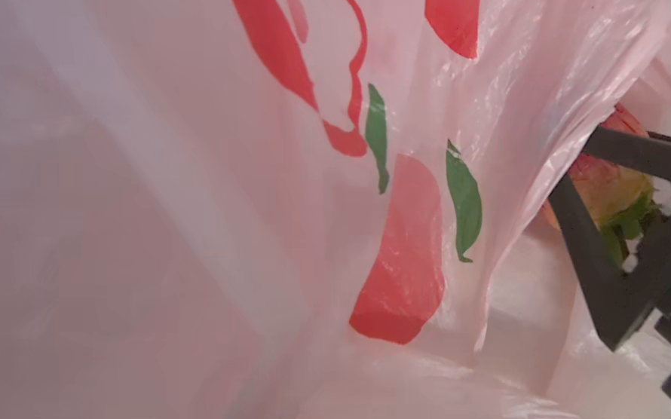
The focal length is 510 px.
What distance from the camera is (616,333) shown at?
150 mm

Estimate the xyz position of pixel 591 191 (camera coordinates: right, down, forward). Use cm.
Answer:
(9.5, -0.6, 17.2)

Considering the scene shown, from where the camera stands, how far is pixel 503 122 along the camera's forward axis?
183 millimetres

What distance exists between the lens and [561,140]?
0.530 feet

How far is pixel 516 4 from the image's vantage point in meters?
0.174

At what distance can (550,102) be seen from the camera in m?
0.166

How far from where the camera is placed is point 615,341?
150 millimetres

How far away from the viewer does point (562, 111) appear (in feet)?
0.532

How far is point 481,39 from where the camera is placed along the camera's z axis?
0.181 m

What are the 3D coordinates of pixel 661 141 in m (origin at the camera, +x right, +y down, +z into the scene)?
(0.108, -0.020, 0.147)

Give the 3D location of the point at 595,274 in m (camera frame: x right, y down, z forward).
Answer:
(0.087, 0.021, 0.158)

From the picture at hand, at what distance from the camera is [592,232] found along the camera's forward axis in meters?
0.160
